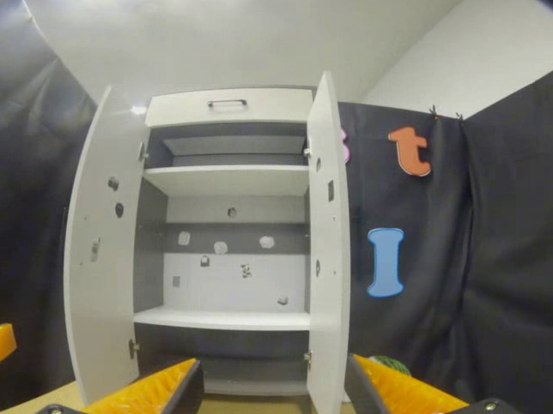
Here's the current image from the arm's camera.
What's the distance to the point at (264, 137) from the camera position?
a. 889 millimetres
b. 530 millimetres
a. 889 millimetres

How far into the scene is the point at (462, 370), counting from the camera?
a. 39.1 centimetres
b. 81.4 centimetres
b. 81.4 centimetres

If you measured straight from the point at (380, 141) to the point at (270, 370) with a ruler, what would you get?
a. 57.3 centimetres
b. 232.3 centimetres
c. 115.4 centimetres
c. 115.4 centimetres

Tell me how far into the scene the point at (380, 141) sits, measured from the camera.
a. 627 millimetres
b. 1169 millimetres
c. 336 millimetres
b. 1169 millimetres

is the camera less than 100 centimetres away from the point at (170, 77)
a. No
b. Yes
a. No

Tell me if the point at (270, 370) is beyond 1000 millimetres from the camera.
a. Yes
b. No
b. No

